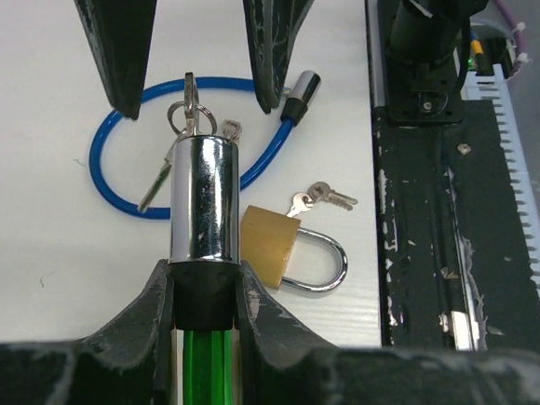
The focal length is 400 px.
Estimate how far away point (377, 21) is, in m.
0.471
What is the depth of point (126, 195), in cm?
41.5
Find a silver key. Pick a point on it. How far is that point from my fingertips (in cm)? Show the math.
Where the fingertips would meet: pixel (207, 267), depth ≈ 14.9 cm
Silver key: pixel (323, 193), depth ≈ 38.0 cm
Forward = object depth - fingertip depth = 38.0 - 14.9 = 23.1 cm
Right of the fingertips ≈ 10.6 cm
Down from the fingertips ≈ -4.1 cm
Straight-line distance = sqrt(forward^2 + right^2 + down^2) = sqrt(23.1^2 + 10.6^2 + (-4.1)^2) = 25.7 cm
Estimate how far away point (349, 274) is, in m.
0.347
